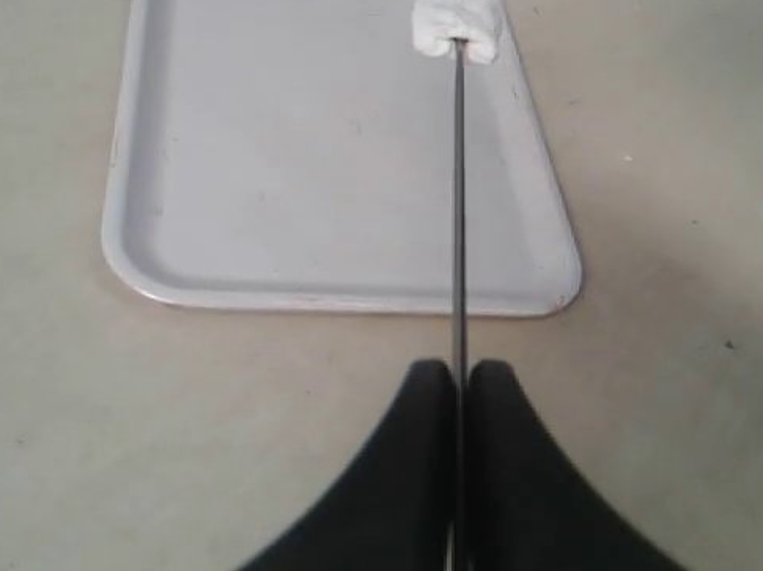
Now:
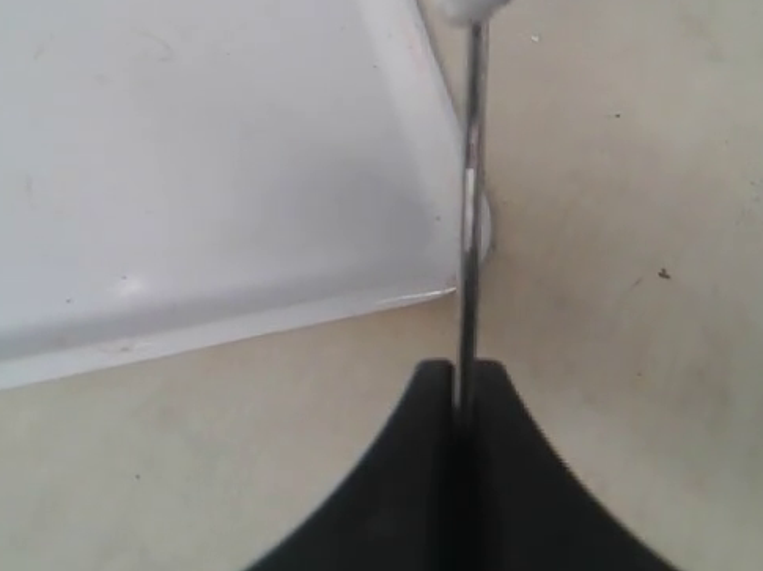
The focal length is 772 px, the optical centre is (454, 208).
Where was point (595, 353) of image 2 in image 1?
[661, 389]
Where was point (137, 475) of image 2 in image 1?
[306, 388]
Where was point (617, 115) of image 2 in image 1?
[694, 222]
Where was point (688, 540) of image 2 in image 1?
[735, 552]
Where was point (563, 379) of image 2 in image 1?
[632, 402]
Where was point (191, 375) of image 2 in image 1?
[349, 333]
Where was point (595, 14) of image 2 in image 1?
[680, 150]
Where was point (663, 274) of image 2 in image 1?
[728, 345]
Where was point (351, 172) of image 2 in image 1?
[477, 224]
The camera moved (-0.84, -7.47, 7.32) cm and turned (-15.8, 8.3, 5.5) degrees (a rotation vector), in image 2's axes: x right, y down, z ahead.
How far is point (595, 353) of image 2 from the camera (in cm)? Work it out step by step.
Match in image 1: (661, 389)
Lens distortion: small
With the camera's turn undone = (661, 389) rotated by (15.8, -8.3, -5.5) degrees = (547, 157)
Shift in y = 157 − 353 = -196 px
Pixels from centre = 157 − 208 = -51 px
Depth = (focal length × move down − pixels from centre × move ahead) / shift = (772 × (-7.47) − (-51) × 7.32) / (-196) = (-5766.84 − (-373.32)) / (-196) = -5393.52 / (-196) = 27.5 cm
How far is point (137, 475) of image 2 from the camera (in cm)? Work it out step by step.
Match in image 1: (306, 388)
Lens distortion: small
With the camera's turn undone = (306, 388) rotated by (15.8, -8.3, -5.5) degrees = (200, 193)
Shift in y = 193 − 475 = -282 px
Pixels from centre = 193 − 208 = -15 px
Depth = (focal length × move down − pixels from centre × move ahead) / shift = (772 × (-7.47) − (-15) × 7.32) / (-282) = (-5766.84 − (-109.8)) / (-282) = -5657.04 / (-282) = 20.1 cm
